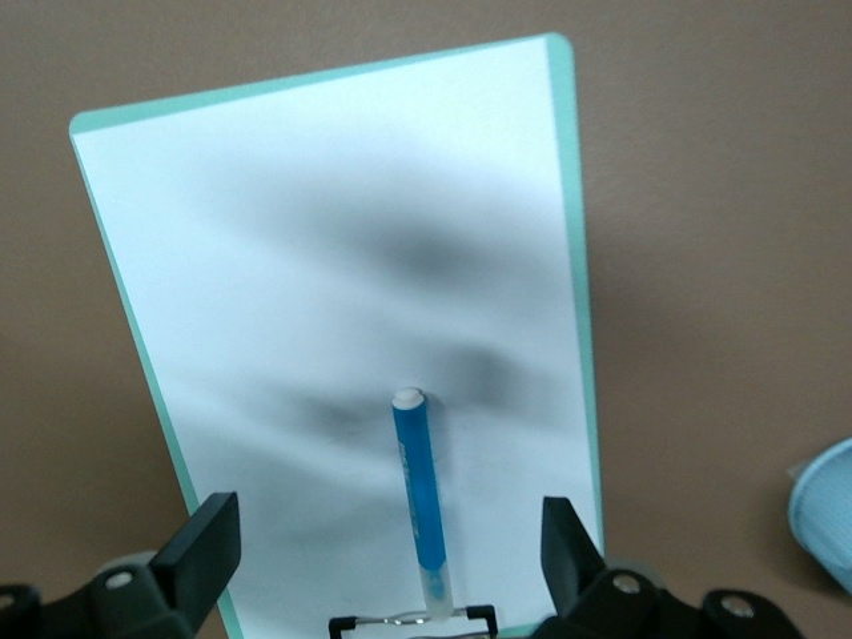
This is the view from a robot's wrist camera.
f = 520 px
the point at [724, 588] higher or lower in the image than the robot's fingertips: lower
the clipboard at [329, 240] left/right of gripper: left
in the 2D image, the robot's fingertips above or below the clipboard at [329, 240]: below
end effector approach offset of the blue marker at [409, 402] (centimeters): 8.5
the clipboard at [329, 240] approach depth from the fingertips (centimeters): 8.6
